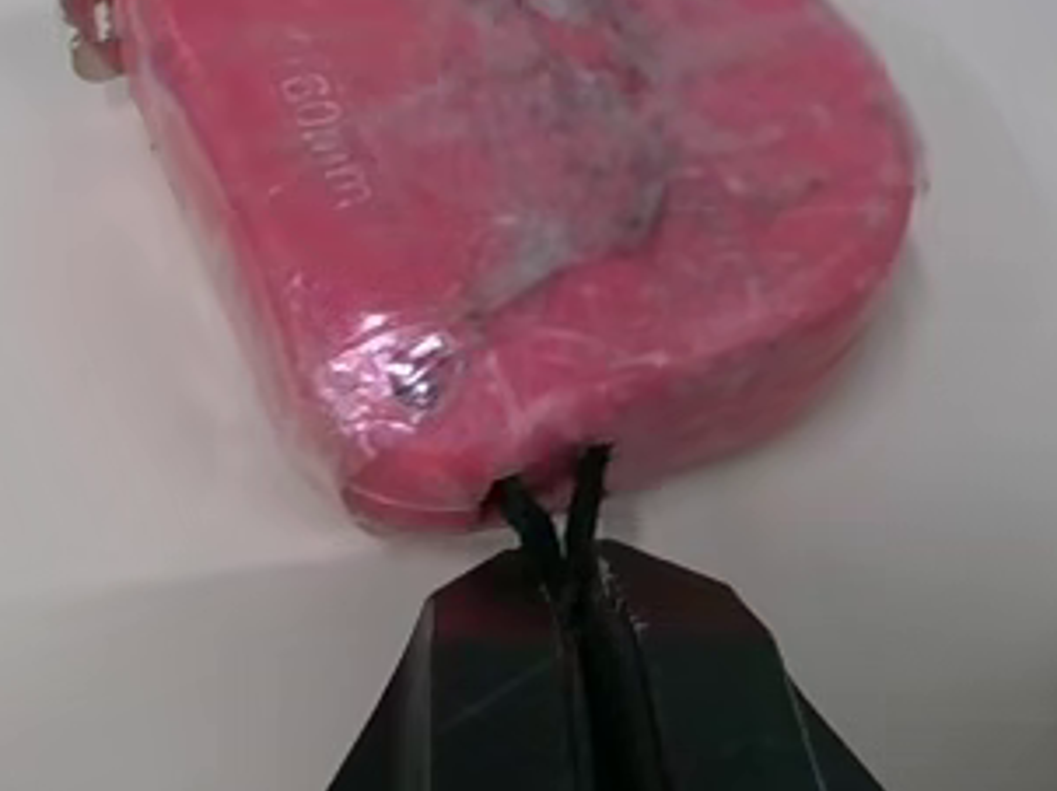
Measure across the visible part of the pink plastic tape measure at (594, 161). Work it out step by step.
True span ≈ 5.5 cm
Opposite edges: (216, 258), (894, 85)
Span in the image = √((894 − 216)² + (258 − 85)²) = 700 px
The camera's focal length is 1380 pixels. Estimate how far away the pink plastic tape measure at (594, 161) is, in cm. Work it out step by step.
Depth = focal length × true span / span in the image = 1380 × 5.5 / 700 = 10.8 cm
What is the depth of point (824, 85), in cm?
10.8
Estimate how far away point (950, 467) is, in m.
0.105
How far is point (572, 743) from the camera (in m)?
0.070
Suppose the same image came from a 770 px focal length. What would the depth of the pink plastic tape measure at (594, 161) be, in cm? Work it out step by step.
Depth = focal length × true span / span in the image = 770 × 5.5 / 700 = 6.0 cm
